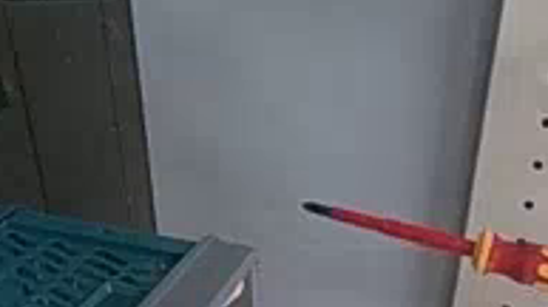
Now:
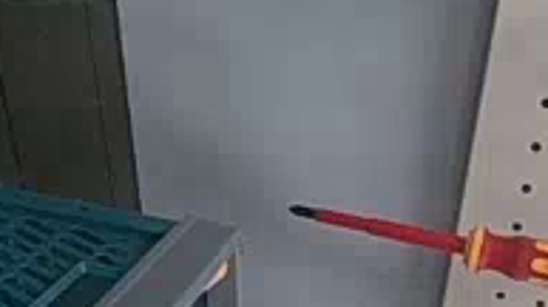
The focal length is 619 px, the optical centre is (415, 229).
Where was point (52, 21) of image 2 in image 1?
[74, 53]
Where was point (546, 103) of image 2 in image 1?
[547, 123]
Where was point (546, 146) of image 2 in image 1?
[547, 164]
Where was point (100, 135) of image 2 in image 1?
[119, 159]
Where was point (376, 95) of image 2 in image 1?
[383, 117]
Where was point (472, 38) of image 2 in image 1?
[474, 62]
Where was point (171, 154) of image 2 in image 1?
[186, 176]
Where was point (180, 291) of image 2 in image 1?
out of view
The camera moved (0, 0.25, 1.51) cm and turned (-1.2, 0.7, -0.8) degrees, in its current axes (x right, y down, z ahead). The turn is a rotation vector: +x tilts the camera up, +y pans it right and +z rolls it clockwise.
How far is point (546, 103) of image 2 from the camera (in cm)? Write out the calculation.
Match in image 1: (547, 123)
Lens distortion: small
Corrected for the turn = (547, 123) rotated by (1.2, -0.7, 0.8) degrees = (541, 112)
Parallax in y = 112 - 103 = 9 px, too small to triangulate
Depth by eye: about 37.4 cm
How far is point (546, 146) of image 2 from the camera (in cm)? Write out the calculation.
Match in image 1: (547, 164)
Lens distortion: small
Corrected for the turn = (547, 164) rotated by (1.2, -0.7, 0.8) degrees = (540, 153)
Parallax in y = 153 - 146 = 7 px, too small to triangulate
Depth by eye: about 38.6 cm
